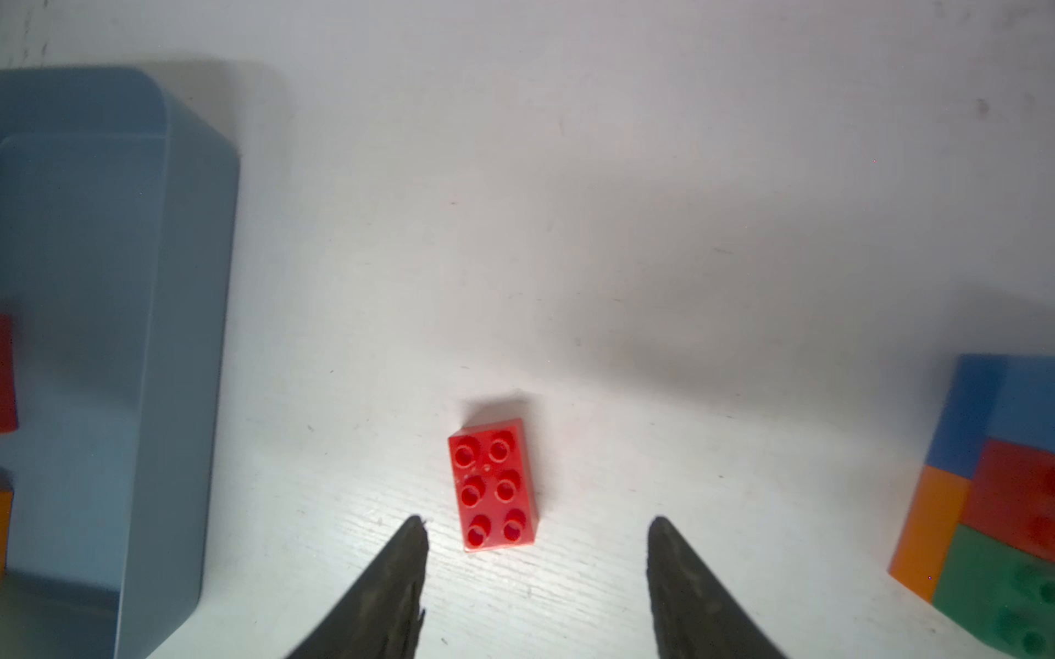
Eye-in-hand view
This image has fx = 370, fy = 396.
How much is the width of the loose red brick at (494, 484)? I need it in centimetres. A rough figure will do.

3

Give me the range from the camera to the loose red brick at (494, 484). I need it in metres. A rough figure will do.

0.16

